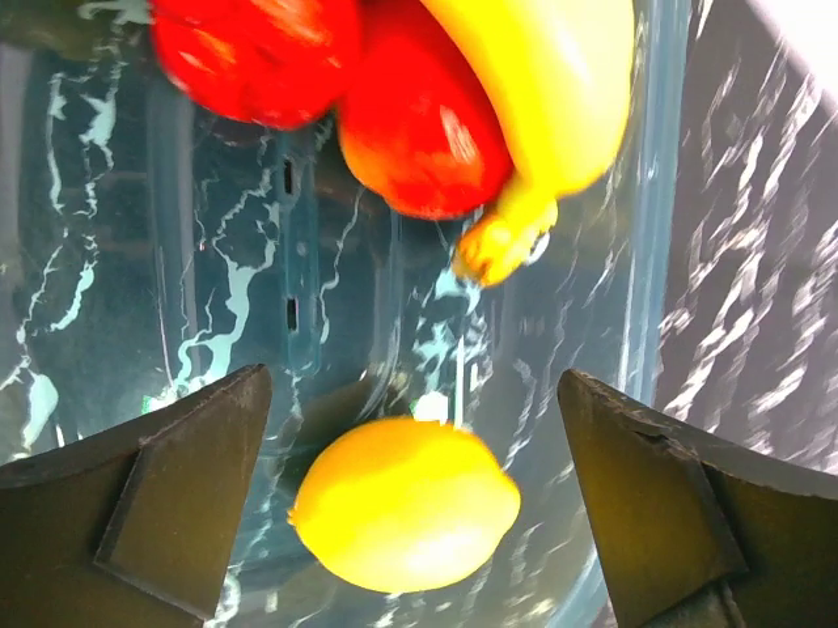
**the smooth yellow lemon-like toy fruit at <409, 503> less than 1 inch from the end effector fingertips**
No

